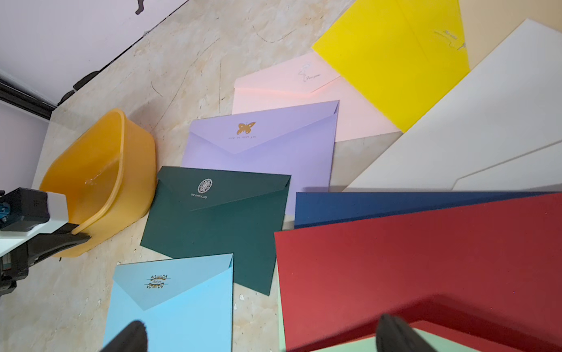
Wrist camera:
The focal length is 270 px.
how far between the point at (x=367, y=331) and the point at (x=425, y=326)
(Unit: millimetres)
Approximately 47 mm.

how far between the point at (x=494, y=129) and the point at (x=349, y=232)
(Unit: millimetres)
Approximately 125 mm.

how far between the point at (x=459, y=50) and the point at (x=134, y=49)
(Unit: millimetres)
Approximately 601 mm.

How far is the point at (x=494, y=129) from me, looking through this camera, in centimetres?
The depth is 20.8 cm.

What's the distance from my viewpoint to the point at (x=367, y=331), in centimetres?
Close to 20.3 cm.

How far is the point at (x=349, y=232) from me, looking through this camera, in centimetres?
Maybe 22.4 cm.

